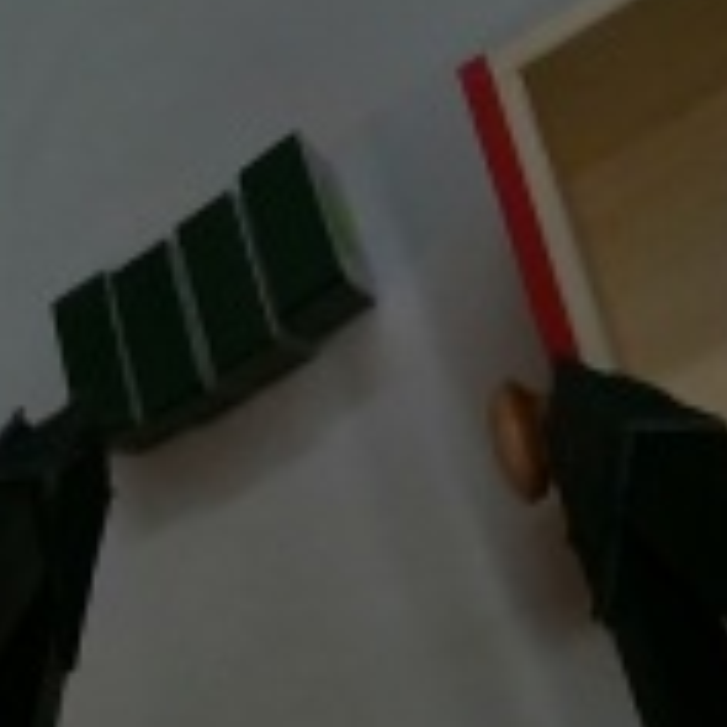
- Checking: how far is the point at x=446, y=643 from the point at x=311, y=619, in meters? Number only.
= 0.044
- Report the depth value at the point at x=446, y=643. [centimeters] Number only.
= 29.8
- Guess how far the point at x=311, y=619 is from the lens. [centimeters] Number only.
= 31.1
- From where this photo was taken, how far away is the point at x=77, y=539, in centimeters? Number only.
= 12.9
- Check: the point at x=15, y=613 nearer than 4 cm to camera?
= No
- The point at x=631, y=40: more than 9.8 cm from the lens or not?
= Yes
